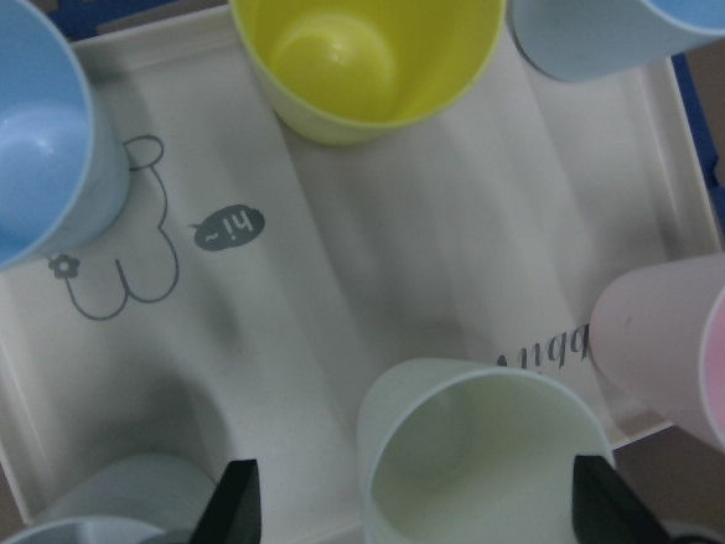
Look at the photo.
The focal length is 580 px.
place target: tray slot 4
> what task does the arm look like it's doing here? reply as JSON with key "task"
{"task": "picking up or placing a cup on a tray"}
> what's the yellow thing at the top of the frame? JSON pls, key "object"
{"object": "cup"}
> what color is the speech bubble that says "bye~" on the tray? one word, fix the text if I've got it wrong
Grey (it says "hi~")
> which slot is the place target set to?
tray slot 4
> What depth does the camera see the spot at pixel (566, 212) at? [centimetres] Number only.
25.1
